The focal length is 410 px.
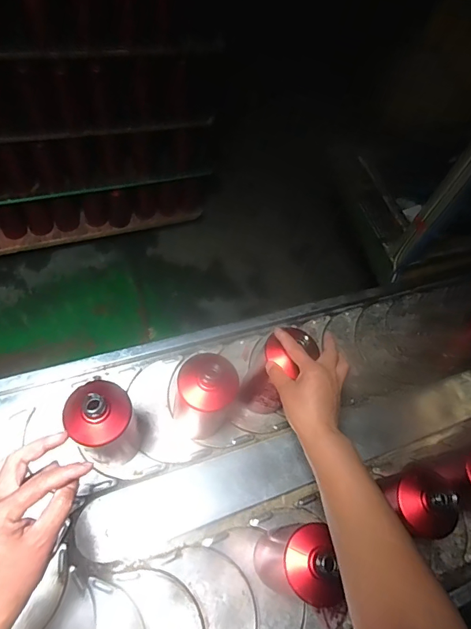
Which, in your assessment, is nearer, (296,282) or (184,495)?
(184,495)

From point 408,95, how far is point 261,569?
1.53 m

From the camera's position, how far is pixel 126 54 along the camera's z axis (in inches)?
39.83

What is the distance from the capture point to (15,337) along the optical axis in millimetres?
1428

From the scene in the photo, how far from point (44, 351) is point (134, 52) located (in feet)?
3.22

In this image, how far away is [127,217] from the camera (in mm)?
1518

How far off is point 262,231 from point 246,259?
0.475 feet

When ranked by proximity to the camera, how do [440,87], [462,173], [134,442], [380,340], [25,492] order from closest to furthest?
[25,492]
[134,442]
[462,173]
[380,340]
[440,87]

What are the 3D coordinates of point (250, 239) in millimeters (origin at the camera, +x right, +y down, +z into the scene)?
(59, -301, 1651)

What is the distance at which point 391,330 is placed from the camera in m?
0.83

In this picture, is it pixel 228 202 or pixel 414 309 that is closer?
pixel 414 309

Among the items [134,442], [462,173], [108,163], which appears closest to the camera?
[134,442]

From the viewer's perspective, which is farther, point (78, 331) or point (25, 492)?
point (78, 331)

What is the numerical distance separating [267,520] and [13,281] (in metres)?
1.23

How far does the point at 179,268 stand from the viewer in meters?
1.64

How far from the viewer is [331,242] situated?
157.1 cm

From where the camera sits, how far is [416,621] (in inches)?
11.99

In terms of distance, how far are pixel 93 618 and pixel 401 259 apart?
0.84m

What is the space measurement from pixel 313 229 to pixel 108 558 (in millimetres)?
1305

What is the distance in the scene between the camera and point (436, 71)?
1.41m

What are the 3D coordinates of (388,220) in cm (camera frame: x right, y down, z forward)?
(37.7, -23.1, 102.1)

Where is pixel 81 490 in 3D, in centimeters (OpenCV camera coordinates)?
(-22.6, 25.7, 60.4)

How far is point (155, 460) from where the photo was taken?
25.68 inches
